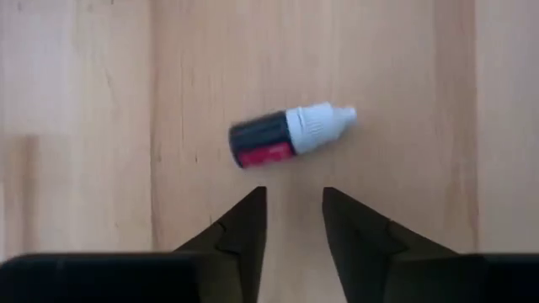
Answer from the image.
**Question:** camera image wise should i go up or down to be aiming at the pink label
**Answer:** up

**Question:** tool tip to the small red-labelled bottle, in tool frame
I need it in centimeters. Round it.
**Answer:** left: 1, up: 3 and forward: 0

